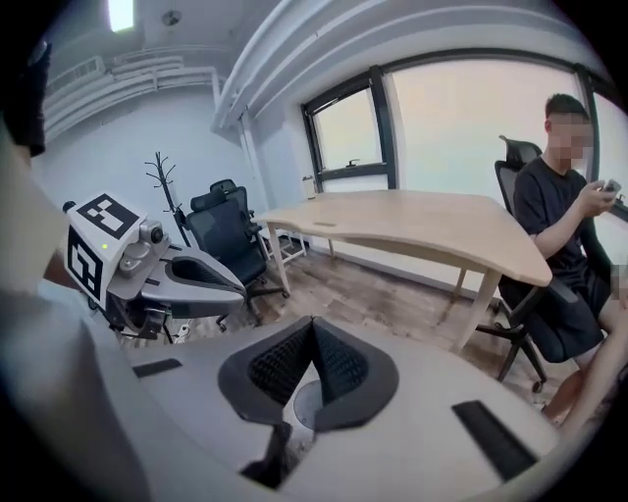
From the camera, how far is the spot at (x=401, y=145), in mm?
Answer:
1001 mm
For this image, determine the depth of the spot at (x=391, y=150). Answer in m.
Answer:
1.035 m
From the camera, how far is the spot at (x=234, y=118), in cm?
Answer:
135.7 cm
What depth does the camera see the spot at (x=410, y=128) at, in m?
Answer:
0.885 m
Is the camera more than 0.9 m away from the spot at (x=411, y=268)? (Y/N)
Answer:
Y
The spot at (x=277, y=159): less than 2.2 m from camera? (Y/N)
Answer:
Y
